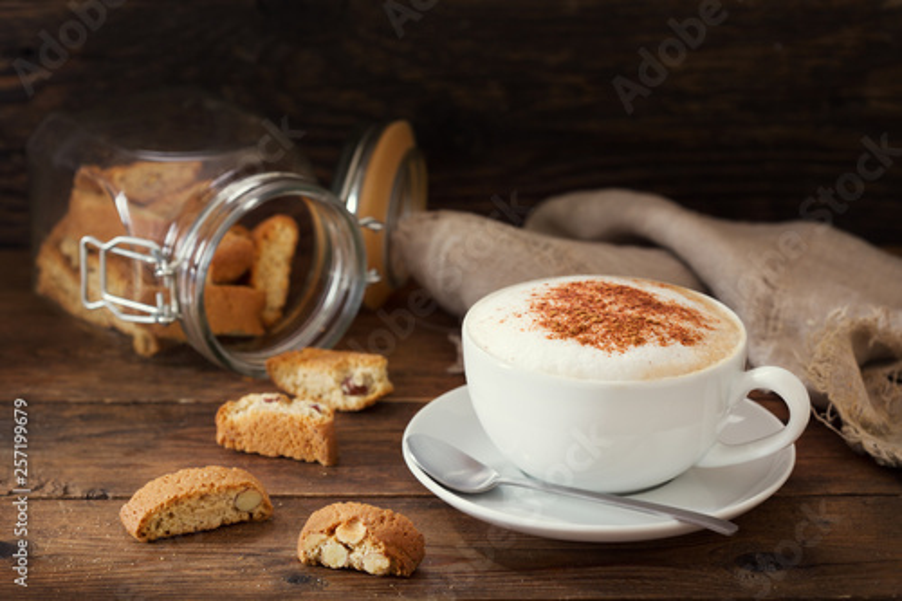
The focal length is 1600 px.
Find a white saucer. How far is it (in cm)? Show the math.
Pixel: (601, 517)
Endpoints: (410, 470), (778, 488)
Span in pixels = sqrt((778 - 410)**2 + (488 - 470)**2) = 368 px
Real span ~ 13.6 cm
Depth = focal length * real span / span in pixels = 1600 * 13.6 / 368 = 59.1 cm
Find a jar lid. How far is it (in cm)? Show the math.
Pixel: (383, 197)
Endpoints: (379, 305), (383, 123)
Span in pixels = sqrt((383 - 379)**2 + (305 - 123)**2) = 182 px
Real span ~ 9.3 cm
Depth = focal length * real span / span in pixels = 1600 * 9.3 / 182 = 81.8 cm
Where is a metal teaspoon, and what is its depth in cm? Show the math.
Pixel: (487, 480)
Endpoints: (412, 455), (736, 527)
Span in pixels = sqrt((736 - 412)**2 + (527 - 455)**2) = 332 px
Real span ~ 12.5 cm
Depth = focal length * real span / span in pixels = 1600 * 12.5 / 332 = 60.2 cm
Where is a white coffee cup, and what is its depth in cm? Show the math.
Pixel: (617, 399)
Endpoints: (466, 374), (805, 421)
Span in pixels = sqrt((805 - 466)**2 + (421 - 374)**2) = 342 px
Real span ~ 12.4 cm
Depth = focal length * real span / span in pixels = 1600 * 12.4 / 342 = 58.0 cm
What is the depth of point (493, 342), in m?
0.593
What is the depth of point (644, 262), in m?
0.808
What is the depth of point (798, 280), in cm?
76.8
